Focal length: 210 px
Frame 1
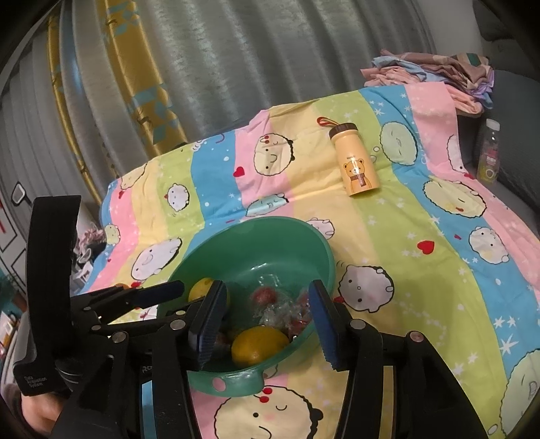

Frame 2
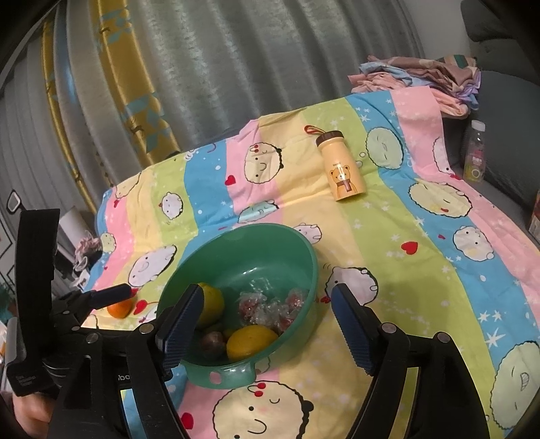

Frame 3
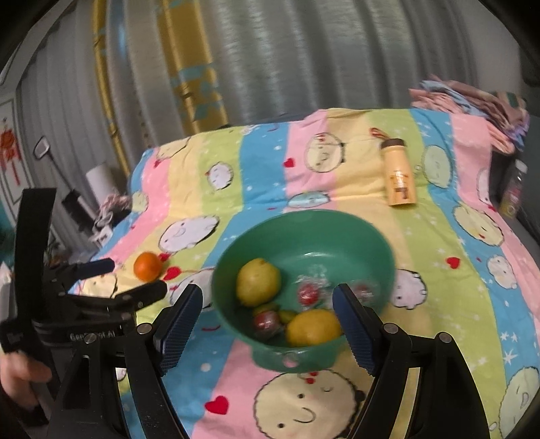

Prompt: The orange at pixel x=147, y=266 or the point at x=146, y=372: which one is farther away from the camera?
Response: the orange at pixel x=147, y=266

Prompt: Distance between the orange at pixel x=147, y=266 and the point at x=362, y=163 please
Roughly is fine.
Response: 0.51 meters

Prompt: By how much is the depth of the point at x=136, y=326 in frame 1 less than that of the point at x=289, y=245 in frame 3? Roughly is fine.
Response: 0.22 meters

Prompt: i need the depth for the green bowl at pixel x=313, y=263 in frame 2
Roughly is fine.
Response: 0.20 meters

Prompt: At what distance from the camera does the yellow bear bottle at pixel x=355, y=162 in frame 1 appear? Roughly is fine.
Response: 0.35 meters

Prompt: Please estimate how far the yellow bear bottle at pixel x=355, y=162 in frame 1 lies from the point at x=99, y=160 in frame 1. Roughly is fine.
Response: 1.20 meters

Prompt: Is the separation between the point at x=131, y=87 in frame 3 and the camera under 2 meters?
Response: yes

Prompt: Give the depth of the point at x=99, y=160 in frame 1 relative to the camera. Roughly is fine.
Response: 0.81 meters

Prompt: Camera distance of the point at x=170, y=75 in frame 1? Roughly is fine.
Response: 0.67 meters

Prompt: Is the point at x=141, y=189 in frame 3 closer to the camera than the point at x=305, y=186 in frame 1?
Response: no

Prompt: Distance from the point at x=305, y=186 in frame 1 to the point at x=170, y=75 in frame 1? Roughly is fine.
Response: 0.82 meters

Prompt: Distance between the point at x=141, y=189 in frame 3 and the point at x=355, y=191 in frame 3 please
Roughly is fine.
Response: 0.67 meters

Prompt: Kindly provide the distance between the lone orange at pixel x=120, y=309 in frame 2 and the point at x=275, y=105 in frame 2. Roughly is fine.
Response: 0.92 meters

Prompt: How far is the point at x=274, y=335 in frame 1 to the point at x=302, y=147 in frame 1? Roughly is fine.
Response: 0.38 meters

